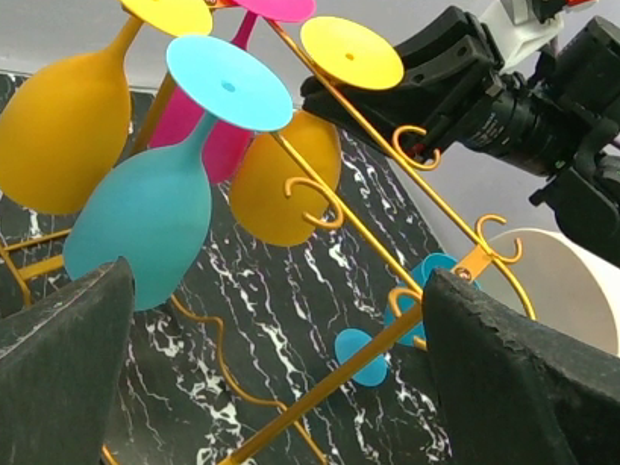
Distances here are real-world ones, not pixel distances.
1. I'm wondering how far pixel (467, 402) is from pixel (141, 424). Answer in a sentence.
A straight line from pixel (141, 424) to pixel (467, 402) would be 0.469m long.
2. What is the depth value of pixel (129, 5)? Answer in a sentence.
The camera is separated from pixel (129, 5) by 0.302m.
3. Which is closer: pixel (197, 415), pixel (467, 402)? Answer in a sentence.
For pixel (197, 415) versus pixel (467, 402), closer to the camera is pixel (467, 402).
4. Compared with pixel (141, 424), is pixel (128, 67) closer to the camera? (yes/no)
no
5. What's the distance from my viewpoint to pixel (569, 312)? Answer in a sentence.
The depth at pixel (569, 312) is 0.645m.
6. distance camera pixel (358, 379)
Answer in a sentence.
In camera coordinates, pixel (358, 379) has a depth of 0.701m.
